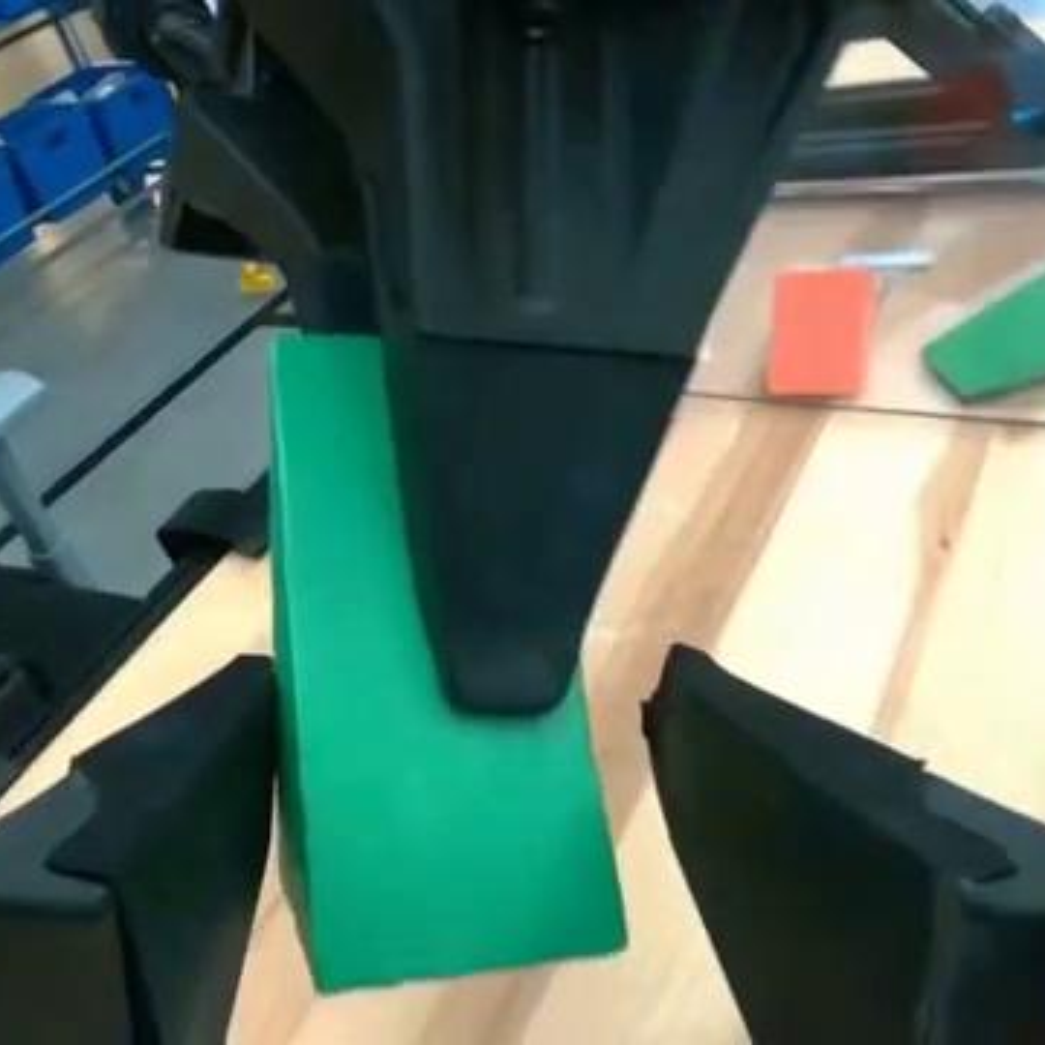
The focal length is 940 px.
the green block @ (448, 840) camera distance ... 87 millimetres
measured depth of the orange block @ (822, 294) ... 310 millimetres
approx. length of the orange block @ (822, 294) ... 41 millimetres
